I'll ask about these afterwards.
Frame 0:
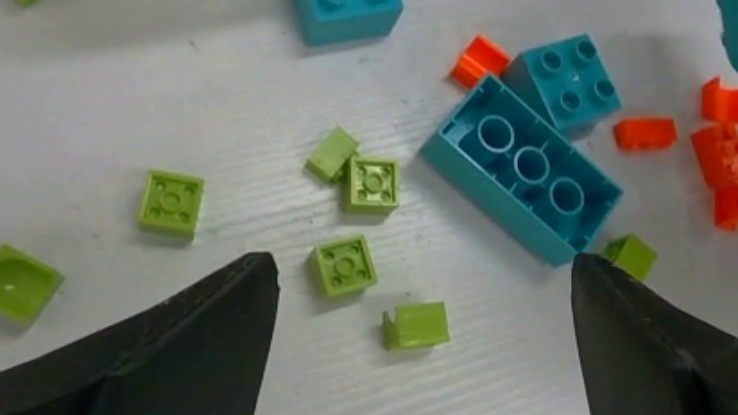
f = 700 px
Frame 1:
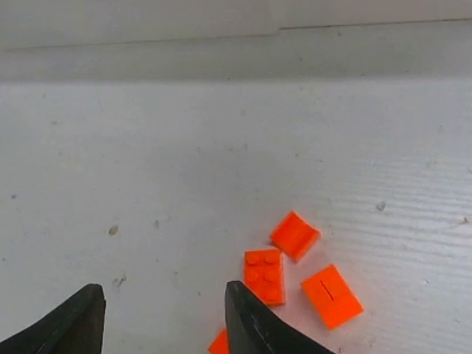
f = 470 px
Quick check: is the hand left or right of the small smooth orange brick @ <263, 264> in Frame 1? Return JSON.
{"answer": "left"}
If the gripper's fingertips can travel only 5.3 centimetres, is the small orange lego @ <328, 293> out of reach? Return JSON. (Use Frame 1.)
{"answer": true}
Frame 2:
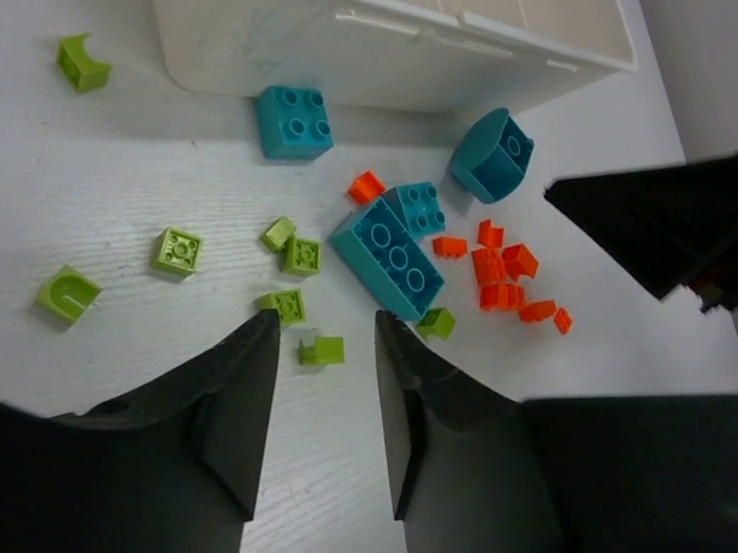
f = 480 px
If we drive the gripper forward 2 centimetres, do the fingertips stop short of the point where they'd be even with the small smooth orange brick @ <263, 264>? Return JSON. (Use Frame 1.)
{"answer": true}
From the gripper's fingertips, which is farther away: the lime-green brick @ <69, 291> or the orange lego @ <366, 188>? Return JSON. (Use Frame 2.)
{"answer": "orange lego"}
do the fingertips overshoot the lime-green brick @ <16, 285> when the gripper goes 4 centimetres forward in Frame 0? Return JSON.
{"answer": true}
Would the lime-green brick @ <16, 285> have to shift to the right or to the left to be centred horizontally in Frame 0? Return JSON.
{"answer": "right"}
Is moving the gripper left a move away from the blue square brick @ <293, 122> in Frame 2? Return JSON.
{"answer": false}
